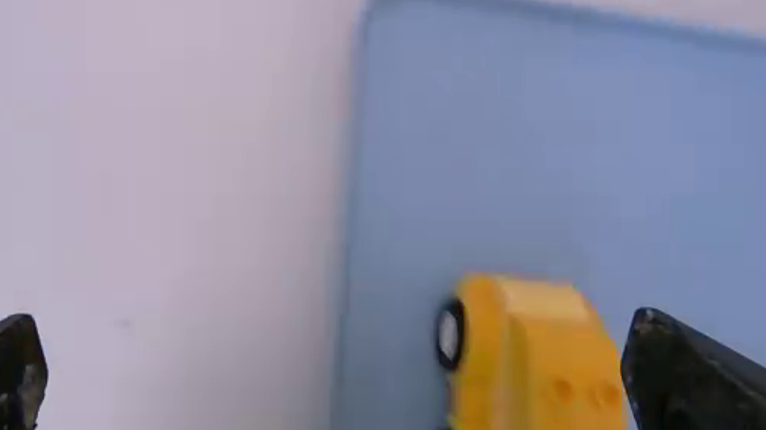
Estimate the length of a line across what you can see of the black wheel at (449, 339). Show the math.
Actual size ≈ 2.6 cm
Edge pixels: (449, 301), (449, 369)
Size in the image = 369 − 301 = 68 px
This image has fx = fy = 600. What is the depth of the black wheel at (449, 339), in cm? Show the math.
Distance from the camera = focal length × actual size / size in the image = 600 × 2.6 / 68 = 22.9 cm
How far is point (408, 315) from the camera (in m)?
0.25
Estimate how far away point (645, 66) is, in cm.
31.4
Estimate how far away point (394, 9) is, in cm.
30.1
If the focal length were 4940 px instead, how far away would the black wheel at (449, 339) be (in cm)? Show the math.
Distance from the camera = focal length × actual size / size in the image = 4940 × 2.6 / 68 = 188.9 cm
